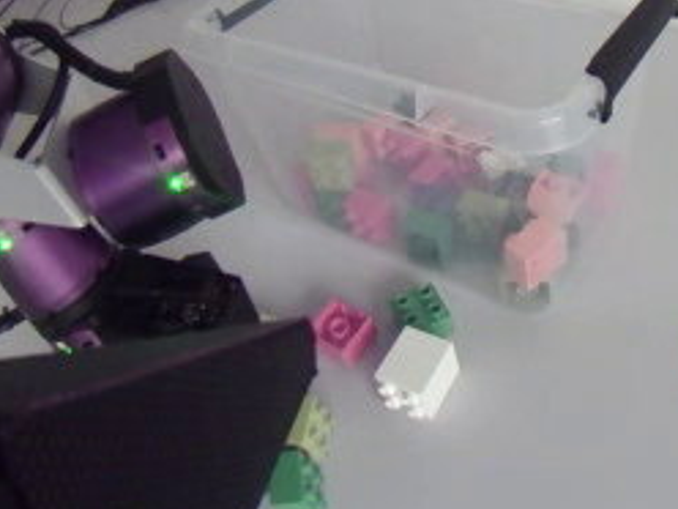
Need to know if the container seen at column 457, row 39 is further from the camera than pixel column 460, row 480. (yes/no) yes
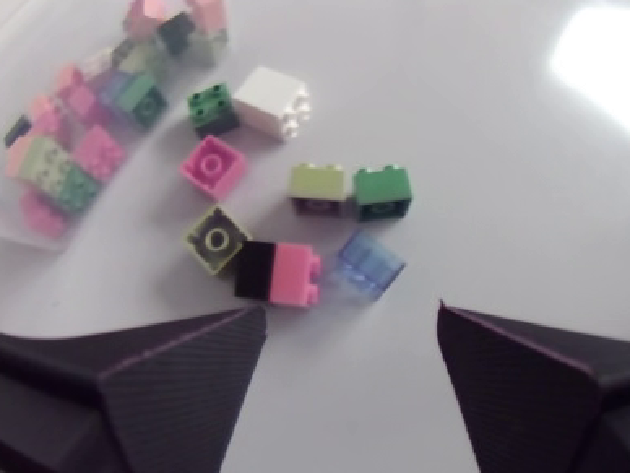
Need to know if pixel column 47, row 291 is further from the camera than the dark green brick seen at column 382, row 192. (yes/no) yes
